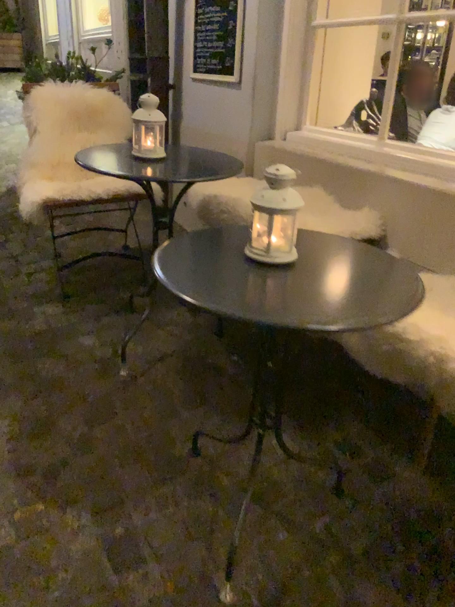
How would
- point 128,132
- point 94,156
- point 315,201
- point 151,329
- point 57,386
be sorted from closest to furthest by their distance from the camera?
1. point 94,156
2. point 57,386
3. point 315,201
4. point 151,329
5. point 128,132

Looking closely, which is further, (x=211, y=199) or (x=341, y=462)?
(x=211, y=199)

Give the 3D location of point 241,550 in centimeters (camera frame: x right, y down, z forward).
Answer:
(4, 67, 133)

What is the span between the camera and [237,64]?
2.43m

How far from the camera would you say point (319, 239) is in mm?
1329

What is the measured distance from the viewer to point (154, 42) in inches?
114

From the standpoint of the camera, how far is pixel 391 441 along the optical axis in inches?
65.4

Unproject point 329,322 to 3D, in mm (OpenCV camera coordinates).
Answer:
(179, 45, 878)

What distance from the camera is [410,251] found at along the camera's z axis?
5.68ft

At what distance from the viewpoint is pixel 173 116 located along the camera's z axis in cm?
292

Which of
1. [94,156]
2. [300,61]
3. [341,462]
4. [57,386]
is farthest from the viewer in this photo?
[300,61]

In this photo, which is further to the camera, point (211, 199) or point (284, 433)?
point (211, 199)

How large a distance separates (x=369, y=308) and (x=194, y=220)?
1193mm

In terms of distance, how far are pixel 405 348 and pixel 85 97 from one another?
6.36 ft

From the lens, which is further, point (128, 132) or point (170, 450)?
point (128, 132)

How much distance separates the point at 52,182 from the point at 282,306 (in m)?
1.72

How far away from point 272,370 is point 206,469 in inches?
18.1

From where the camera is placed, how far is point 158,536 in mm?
1346

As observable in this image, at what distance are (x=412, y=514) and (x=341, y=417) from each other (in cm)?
40

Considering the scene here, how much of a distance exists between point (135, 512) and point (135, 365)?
668mm

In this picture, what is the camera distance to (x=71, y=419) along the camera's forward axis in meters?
1.70

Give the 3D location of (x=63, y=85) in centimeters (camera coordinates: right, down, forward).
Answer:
(-78, -102, 242)

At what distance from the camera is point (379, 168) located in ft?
6.19
